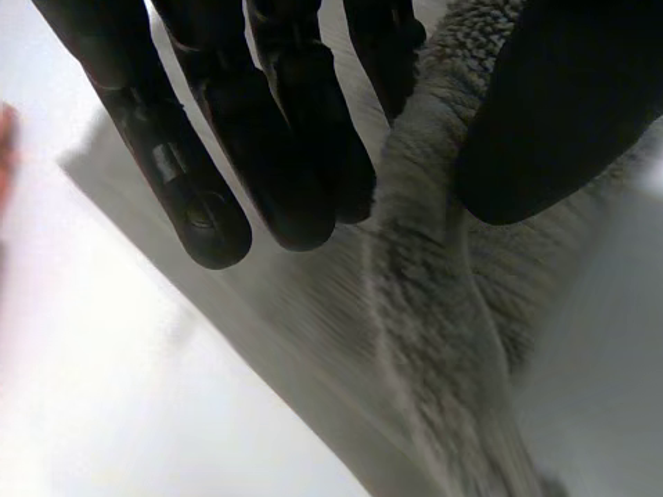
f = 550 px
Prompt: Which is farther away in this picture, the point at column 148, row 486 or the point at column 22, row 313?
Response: the point at column 22, row 313

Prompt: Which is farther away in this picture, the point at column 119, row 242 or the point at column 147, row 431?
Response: the point at column 119, row 242

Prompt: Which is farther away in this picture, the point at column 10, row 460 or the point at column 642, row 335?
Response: the point at column 10, row 460

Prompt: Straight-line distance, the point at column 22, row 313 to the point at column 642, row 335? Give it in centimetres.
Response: 34.2 cm

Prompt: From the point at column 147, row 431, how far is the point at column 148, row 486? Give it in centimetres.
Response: 2.4 cm

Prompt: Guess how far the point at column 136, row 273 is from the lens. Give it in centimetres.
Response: 29.0 cm

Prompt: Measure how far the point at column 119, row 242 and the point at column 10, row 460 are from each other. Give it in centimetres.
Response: 13.8 cm

